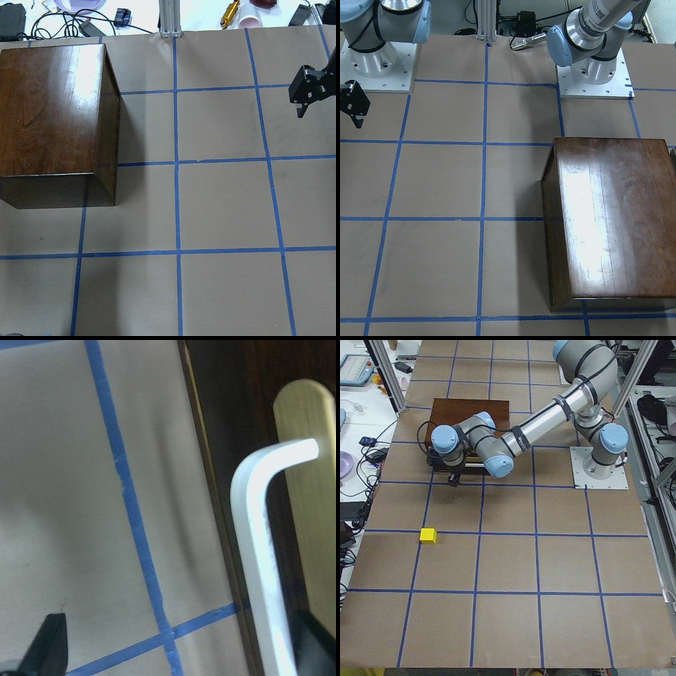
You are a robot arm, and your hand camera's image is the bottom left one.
<question>I'm aiming for the white bent handle at (254, 534): left or right from here?</question>
<answer>Right</answer>
<question>I'm aiming for the brass plate at (321, 534): left or right from here?</question>
<answer>Right</answer>
<question>In the direction the gripper is pointing, how far off is the brass plate at (321, 534)?</question>
<answer>0.7 centimetres</answer>
<question>Depth of the white bent handle at (254, 534) from the viewer?</question>
<answer>14.6 centimetres</answer>
